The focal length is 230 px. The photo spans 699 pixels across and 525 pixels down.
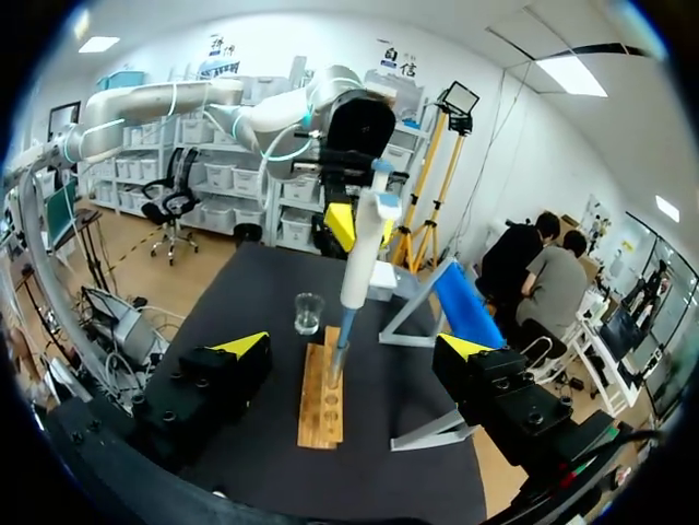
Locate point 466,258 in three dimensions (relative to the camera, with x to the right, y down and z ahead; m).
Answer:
(1.463, 0.031, 2.751)

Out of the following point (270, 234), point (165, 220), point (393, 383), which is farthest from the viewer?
point (270, 234)

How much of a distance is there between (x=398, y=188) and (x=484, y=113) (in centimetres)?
137.9

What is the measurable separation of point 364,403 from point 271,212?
6.152 feet

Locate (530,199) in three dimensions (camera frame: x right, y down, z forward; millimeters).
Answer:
(2330, -749, 2335)

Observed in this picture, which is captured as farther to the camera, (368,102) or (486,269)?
(486,269)

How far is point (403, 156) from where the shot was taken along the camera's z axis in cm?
170.0

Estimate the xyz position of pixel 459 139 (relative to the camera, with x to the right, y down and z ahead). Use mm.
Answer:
(921, -1024, 1689)

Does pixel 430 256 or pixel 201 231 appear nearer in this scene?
pixel 201 231

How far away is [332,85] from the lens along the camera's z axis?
27.4 cm

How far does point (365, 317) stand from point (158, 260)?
2039 millimetres

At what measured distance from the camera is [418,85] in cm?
179.2

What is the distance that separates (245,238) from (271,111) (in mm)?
1750

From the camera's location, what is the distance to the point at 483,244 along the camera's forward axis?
8.713 ft

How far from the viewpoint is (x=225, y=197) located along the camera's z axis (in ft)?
7.03

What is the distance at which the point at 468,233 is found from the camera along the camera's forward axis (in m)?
2.58

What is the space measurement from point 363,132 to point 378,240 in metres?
0.12

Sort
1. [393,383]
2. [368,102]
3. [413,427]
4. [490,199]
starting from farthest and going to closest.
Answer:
[490,199] → [393,383] → [413,427] → [368,102]

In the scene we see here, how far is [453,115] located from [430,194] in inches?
35.32

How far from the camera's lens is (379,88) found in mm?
1498

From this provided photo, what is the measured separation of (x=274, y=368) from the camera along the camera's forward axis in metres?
0.42

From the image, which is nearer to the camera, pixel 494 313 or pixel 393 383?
pixel 393 383

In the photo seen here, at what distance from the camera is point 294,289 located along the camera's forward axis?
659 mm
